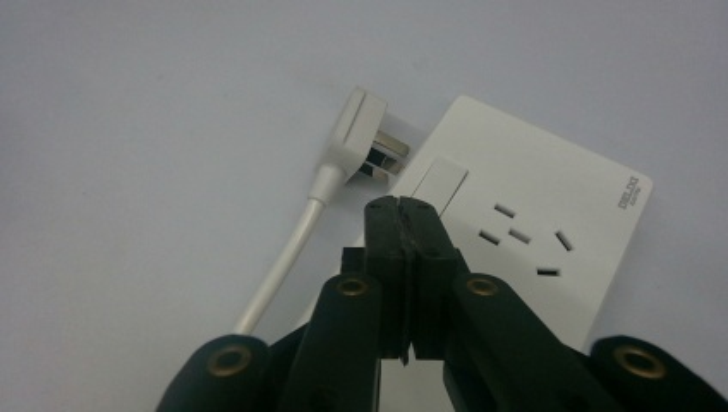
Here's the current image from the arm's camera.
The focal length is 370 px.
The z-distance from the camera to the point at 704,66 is 7 in.
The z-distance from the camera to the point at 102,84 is 9 in.
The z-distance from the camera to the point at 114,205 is 8 in.
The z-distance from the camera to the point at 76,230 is 7 in.
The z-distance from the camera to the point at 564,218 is 5 in.
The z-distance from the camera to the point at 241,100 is 8 in.
